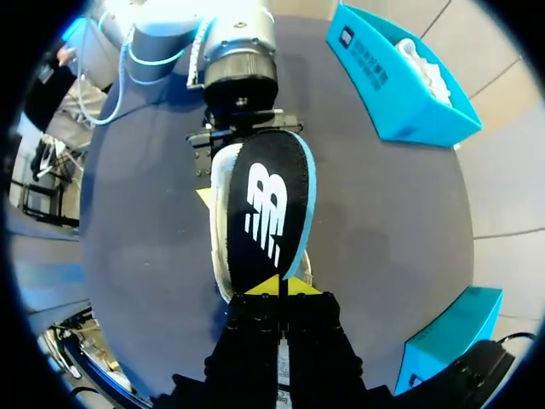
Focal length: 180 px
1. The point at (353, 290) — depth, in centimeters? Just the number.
23.5
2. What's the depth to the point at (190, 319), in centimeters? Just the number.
19.9
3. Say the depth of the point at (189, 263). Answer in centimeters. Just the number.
21.4
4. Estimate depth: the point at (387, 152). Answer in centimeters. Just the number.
28.0
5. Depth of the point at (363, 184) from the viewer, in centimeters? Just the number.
26.2
